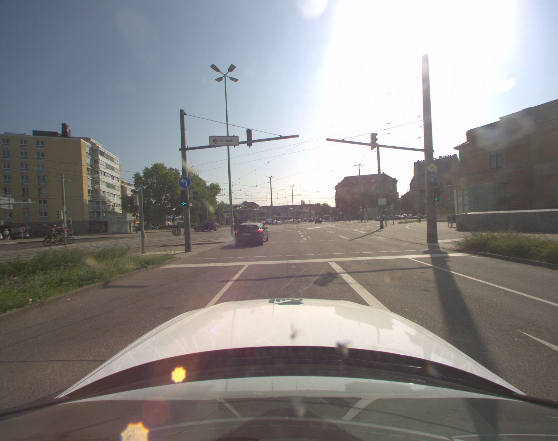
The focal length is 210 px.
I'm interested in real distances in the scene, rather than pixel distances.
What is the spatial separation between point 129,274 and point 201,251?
4949 millimetres

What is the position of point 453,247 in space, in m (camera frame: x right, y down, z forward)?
(8.21, 1.36, 10.08)

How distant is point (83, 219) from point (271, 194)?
46223 millimetres

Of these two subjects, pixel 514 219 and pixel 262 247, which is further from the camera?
pixel 514 219

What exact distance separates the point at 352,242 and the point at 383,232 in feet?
31.7

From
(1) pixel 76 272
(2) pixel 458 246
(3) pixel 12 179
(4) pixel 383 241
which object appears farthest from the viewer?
(3) pixel 12 179

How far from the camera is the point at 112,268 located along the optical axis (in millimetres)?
6083

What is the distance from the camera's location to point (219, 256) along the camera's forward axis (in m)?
9.36

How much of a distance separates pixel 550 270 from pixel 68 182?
2889 inches

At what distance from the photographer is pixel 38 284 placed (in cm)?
450

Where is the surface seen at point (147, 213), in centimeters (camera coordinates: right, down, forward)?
(-3997, -169, 6170)

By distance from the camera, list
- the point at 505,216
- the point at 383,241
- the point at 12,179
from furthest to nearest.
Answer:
1. the point at 12,179
2. the point at 505,216
3. the point at 383,241

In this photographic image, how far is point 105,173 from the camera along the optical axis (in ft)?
193

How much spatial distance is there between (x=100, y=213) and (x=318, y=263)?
6903 centimetres

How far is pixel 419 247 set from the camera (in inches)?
428

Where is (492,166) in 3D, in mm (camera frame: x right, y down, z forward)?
(28063, -6945, 27992)

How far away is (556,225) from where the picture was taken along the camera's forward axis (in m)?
12.6

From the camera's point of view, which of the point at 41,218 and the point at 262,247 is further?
the point at 41,218

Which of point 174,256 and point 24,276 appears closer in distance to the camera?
point 24,276

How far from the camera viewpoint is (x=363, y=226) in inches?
1252

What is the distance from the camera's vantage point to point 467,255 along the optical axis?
8.16 meters

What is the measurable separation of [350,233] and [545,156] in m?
24.4

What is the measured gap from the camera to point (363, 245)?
38.7 ft
